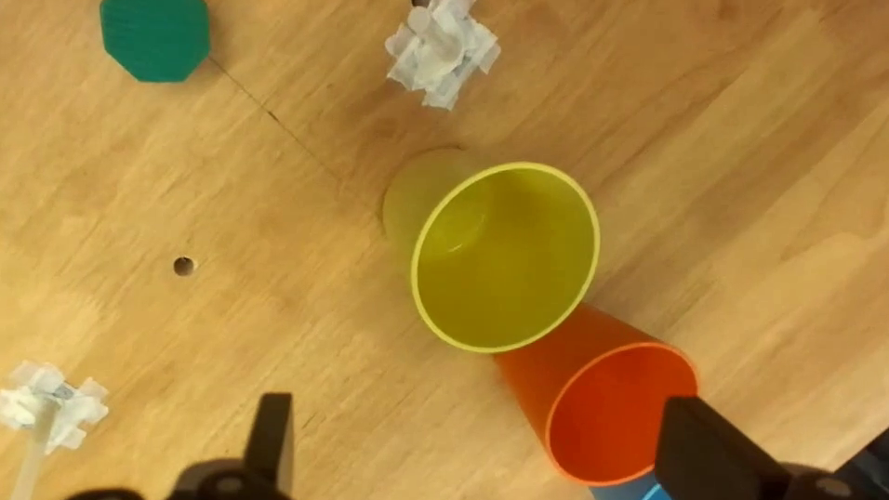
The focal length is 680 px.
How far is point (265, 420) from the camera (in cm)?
14.0
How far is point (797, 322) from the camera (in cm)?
41.9
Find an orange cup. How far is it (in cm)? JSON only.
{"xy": [608, 423], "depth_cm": 35.8}
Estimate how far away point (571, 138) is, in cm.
33.6
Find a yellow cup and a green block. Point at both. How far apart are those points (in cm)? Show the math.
Yellow cup: pixel (488, 223), depth ~ 33.1 cm
Green block: pixel (153, 28), depth ~ 24.4 cm
Gap across the image ~ 14.8 cm
Depth gap = 33.1 - 24.4 = 8.7 cm
Total distance = sqrt(gap across the image**2 + depth gap**2) = sqrt(14.8**2 + 8.7**2) = 17.2 cm
